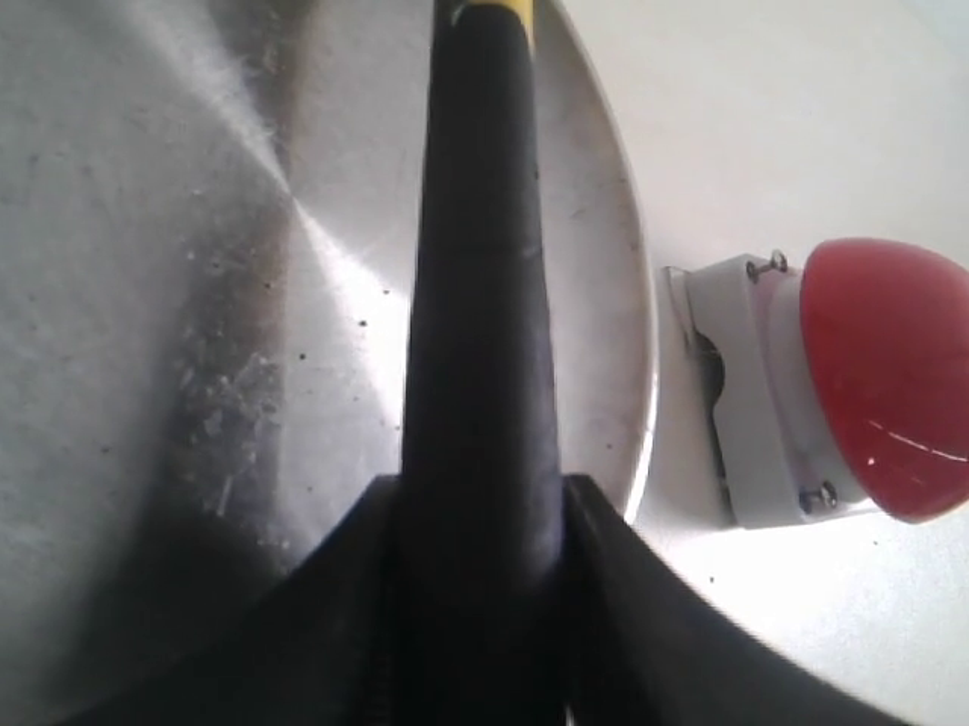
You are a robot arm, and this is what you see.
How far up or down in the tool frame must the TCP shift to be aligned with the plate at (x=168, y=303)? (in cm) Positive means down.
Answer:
-3.1
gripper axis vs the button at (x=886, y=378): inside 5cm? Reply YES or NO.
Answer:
NO
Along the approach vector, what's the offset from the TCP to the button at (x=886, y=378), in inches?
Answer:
3.5
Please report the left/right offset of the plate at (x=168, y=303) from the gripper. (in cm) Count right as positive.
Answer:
-5.5
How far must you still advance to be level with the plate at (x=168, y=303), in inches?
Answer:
0.8
